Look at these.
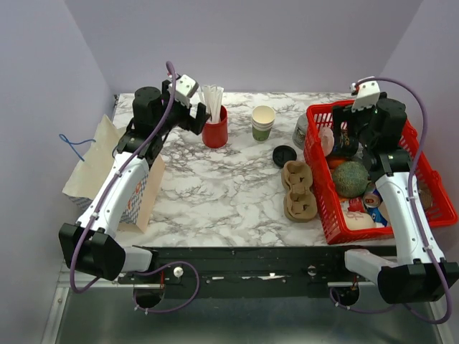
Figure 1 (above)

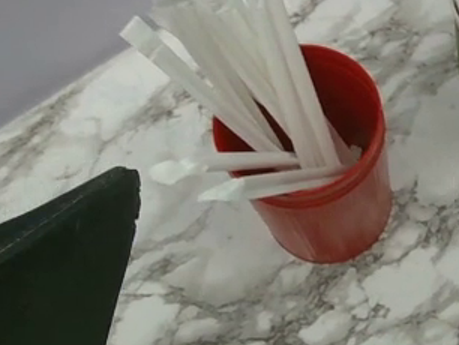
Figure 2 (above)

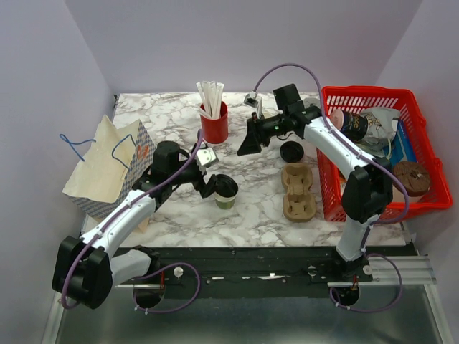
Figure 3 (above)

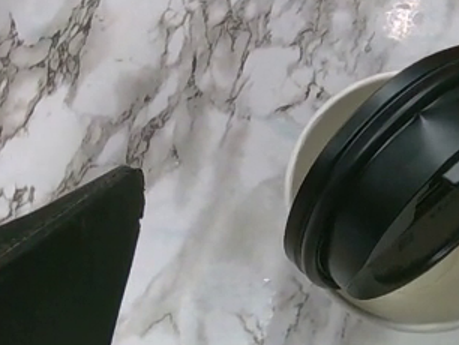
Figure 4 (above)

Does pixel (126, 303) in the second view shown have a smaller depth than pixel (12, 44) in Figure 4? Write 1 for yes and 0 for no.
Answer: 0
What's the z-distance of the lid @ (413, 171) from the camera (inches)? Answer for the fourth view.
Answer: 5.6 inches
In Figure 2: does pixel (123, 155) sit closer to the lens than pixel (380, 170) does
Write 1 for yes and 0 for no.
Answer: 0
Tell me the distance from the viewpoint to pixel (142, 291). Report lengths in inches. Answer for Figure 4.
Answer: 12.5 inches
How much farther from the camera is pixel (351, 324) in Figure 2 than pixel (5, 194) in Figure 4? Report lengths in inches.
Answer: 4.0 inches
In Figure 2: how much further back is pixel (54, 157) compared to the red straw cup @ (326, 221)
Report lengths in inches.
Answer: 8.2 inches
